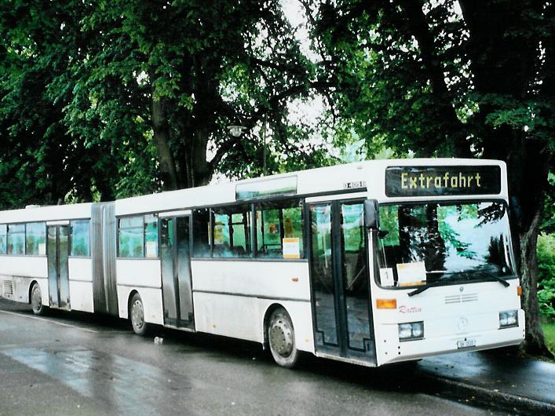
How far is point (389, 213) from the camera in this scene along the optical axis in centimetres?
962

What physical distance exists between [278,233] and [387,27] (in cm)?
459

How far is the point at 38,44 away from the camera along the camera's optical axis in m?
13.1

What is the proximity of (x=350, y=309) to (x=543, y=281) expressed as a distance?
13119 millimetres

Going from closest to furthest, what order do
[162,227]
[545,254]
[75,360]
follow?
1. [75,360]
2. [162,227]
3. [545,254]

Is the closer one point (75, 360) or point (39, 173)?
point (75, 360)

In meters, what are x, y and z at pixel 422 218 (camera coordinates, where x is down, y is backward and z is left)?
(0.14, -9.75, -1.91)

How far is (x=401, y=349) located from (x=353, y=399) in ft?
2.87

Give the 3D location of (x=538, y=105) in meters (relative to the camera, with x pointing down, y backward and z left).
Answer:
(-1.52, -11.06, -3.88)

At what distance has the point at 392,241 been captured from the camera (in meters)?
9.53

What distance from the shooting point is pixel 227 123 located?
82.5 feet

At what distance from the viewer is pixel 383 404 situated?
9024 mm

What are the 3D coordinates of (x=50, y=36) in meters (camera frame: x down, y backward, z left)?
(-3.00, -12.85, 3.97)

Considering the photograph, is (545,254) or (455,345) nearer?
(455,345)

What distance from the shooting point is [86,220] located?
19.2m

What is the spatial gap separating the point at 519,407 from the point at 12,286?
1840 centimetres

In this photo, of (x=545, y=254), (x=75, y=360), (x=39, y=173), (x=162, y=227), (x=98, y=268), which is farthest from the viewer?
(x=39, y=173)

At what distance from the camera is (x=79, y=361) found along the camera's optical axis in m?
12.3

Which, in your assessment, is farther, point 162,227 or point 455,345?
point 162,227

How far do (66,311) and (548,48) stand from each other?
16.9 meters

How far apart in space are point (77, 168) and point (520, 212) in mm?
21851

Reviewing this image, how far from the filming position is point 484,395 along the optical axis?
9.35 m

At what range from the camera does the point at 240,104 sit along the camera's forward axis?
25.9 meters
